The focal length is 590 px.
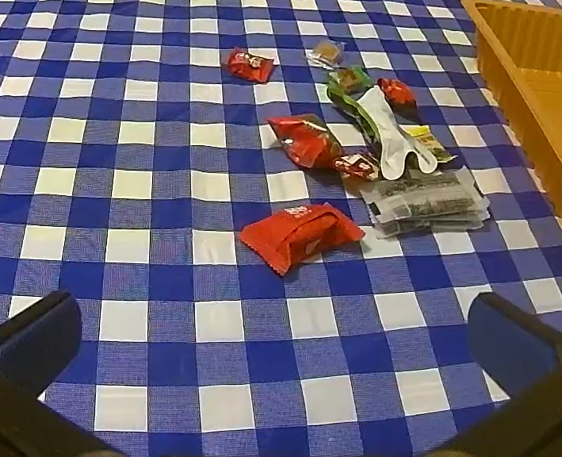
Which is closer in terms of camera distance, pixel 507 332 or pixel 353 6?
pixel 507 332

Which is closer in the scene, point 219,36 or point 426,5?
point 219,36

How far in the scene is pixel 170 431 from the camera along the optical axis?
0.293 metres

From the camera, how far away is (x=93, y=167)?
0.414m

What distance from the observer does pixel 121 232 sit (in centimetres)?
37.7

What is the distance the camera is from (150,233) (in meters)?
0.381

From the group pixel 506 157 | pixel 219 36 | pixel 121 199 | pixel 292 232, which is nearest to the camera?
pixel 292 232

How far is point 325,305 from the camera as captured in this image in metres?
0.361

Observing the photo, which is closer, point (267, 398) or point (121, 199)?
point (267, 398)

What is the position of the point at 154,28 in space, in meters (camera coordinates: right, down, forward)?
(-0.125, -0.195, 0.551)

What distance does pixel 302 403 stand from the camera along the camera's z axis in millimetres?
314

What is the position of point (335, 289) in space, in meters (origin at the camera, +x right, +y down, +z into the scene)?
(0.034, 0.039, 0.370)

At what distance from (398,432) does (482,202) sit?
0.603 ft

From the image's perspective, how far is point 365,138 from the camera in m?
0.471

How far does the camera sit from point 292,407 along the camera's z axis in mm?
312

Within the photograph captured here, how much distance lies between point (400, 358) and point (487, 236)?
129mm

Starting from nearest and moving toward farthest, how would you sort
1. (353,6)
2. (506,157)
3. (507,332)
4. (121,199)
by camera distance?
1. (507,332)
2. (121,199)
3. (506,157)
4. (353,6)

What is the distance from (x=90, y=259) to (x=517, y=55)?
47.2 centimetres

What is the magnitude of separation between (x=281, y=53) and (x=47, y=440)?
51.6 cm

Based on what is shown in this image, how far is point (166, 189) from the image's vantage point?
0.412 m

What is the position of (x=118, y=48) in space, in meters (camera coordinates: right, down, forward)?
(-0.153, -0.165, 0.520)

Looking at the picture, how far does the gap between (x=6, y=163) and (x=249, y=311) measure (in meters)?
0.212

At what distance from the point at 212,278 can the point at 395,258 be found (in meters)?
0.122
